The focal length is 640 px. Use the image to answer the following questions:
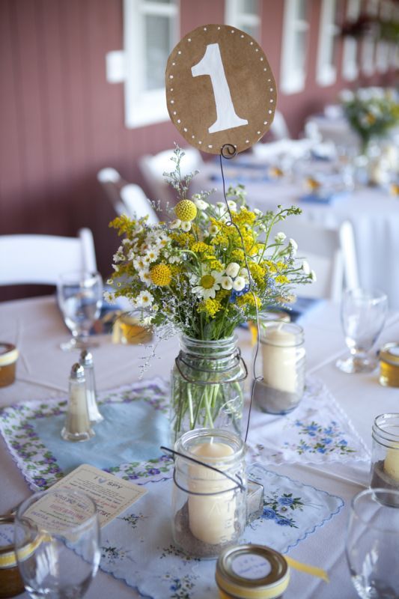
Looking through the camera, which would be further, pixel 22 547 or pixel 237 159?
pixel 237 159

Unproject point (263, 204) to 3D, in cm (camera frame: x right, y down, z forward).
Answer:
(30, -44, 297)

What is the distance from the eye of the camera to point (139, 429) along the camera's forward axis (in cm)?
117

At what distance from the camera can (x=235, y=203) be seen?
104 cm

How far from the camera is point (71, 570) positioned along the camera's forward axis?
0.69m

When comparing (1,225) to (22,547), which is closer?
(22,547)

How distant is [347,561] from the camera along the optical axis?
0.73 metres

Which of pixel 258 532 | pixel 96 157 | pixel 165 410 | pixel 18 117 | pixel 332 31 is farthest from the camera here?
pixel 332 31

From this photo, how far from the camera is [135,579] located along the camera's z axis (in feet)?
2.62

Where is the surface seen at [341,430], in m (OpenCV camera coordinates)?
(0.26, 0.24, 1.16)

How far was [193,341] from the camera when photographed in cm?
97

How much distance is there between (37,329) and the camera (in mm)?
1608

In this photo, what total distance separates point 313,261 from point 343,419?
121cm

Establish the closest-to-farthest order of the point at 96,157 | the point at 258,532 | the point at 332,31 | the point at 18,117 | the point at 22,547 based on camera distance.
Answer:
the point at 22,547
the point at 258,532
the point at 18,117
the point at 96,157
the point at 332,31

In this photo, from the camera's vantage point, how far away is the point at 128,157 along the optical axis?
4.03m

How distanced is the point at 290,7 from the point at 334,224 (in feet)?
13.5

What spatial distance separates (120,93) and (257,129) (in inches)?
120

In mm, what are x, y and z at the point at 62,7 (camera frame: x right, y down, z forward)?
(-692, -1476, 3227)

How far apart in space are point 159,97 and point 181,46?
3422mm

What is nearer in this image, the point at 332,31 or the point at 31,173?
the point at 31,173

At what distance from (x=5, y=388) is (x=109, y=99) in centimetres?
277

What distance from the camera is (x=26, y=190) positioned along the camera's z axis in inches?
128

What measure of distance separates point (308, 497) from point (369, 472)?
123mm
